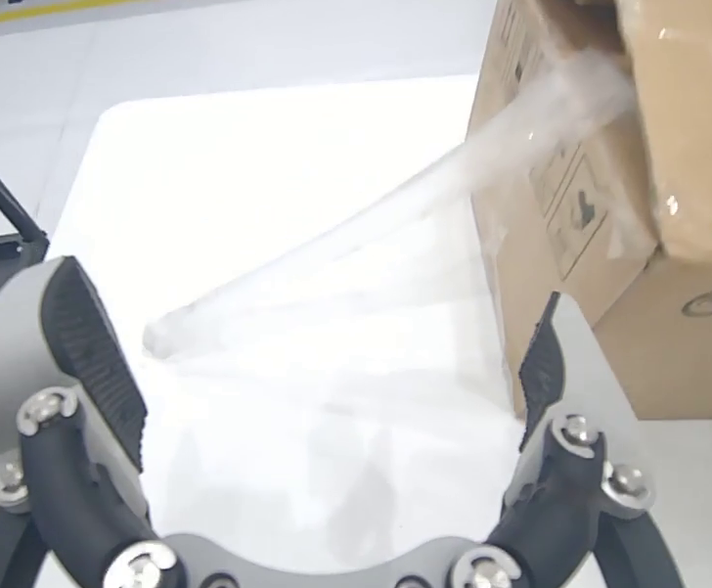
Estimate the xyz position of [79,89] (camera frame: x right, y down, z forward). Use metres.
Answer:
(-0.938, -0.696, 1.460)

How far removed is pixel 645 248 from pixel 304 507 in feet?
0.687

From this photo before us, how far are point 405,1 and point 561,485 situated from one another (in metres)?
2.072

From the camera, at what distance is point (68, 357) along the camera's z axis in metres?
0.086

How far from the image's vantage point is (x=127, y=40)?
1.633 m

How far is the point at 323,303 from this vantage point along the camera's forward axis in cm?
33.5

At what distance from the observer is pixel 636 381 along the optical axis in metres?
0.237

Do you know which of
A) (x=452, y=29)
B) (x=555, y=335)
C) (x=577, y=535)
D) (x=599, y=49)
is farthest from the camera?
(x=452, y=29)

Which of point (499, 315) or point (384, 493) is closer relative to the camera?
point (384, 493)

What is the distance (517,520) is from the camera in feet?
0.241

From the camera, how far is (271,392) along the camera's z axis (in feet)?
0.980

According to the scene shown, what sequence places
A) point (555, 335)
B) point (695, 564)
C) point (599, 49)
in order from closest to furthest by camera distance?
1. point (555, 335)
2. point (599, 49)
3. point (695, 564)

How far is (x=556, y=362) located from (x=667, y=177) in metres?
0.093

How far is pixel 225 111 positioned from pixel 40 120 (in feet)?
4.317

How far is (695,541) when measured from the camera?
25.6 cm

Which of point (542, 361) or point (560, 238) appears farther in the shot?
point (560, 238)

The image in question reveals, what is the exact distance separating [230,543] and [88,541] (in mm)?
217

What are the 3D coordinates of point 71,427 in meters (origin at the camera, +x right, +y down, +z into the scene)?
(-0.046, 0.022, 0.073)

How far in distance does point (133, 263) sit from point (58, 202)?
1067 millimetres

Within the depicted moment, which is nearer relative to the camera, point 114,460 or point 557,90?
point 114,460

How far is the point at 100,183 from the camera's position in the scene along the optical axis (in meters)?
0.399

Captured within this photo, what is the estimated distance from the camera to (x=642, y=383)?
240 mm

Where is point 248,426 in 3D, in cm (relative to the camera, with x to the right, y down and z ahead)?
(-6.5, 8.1, 28.7)
